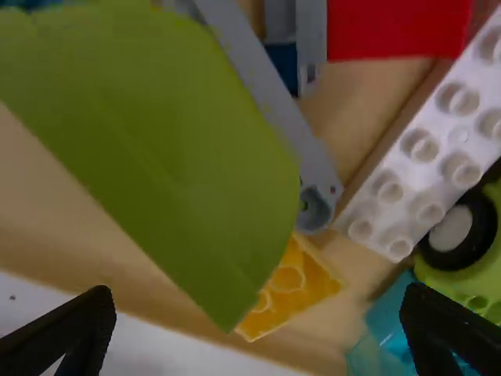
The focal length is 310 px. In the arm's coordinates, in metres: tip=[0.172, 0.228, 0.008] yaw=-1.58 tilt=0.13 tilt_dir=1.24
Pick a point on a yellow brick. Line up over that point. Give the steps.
Yellow brick: at (290, 291)
Spot straight below the gripper: (269, 237)
Offset right in the image ≈ 0.009 m
Offset up in the image ≈ -0.013 m
Image right, in the arm's axes = (cos(yaw), sin(yaw)) = (cos(-1.58), sin(-1.58)) = (-0.009, -1.000)
Image up, in the arm's axes = (-sin(yaw), cos(yaw)) = (1.000, -0.009)
Move = offset right × image right + offset up × image up = 0.009 × (-0.009, -1.000) + (-0.013) × (1.000, -0.009) = (-0.013, -0.009) m
Goal = tip + move = (0.172, 0.228) + (-0.013, -0.009) = (0.159, 0.219) m
Length of the move = √((-0.013)² + (-0.009)²) = 0.016 m
Lined up before the move (within 0.02 m)? 0.016 < 0.02, so yes
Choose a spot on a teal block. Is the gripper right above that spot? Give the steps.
Teal block: at (383, 327)
Spot straight below the gripper: (269, 237)
Offset right in the image ≈ 0.049 m
Offset up in the image ≈ -0.036 m
Image right, in the arm's axes = (cos(yaw), sin(yaw)) = (cos(-1.58), sin(-1.58)) = (-0.009, -1.000)
Image up, in the arm's axes = (-sin(yaw), cos(yaw)) = (1.000, -0.009)
Move = offset right × image right + offset up × image up = 0.049 × (-0.009, -1.000) + (-0.036) × (1.000, -0.009) = (-0.036, -0.049) m
Goal = tip + move = (0.172, 0.228) + (-0.036, -0.049) = (0.136, 0.179) m
Length of the move = √((-0.036)² + (-0.049)²) = 0.061 m
Lined up (within 0.02 m)? 0.061 ≥ 0.02, so no
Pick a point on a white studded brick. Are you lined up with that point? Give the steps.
White studded brick: at (423, 147)
Spot straight below the gripper: (269, 237)
Offset right in the image ≈ 0.049 m
Offset up in the image ≈ 0.043 m
Image right, in the arm's axes = (cos(yaw), sin(yaw)) = (cos(-1.58), sin(-1.58)) = (-0.009, -1.000)
Image up, in the arm's axes = (-sin(yaw), cos(yaw)) = (1.000, -0.009)
Move = offset right × image right + offset up × image up = 0.049 × (-0.009, -1.000) + 0.043 × (1.000, -0.009) = (0.043, -0.049) m
Goal = tip + move = (0.172, 0.228) + (0.043, -0.049) = (0.215, 0.179) m
Length of the move = √(0.043² + (-0.049)²) = 0.065 m
Lined up (within 0.02 m)? 0.065 ≥ 0.02, so no
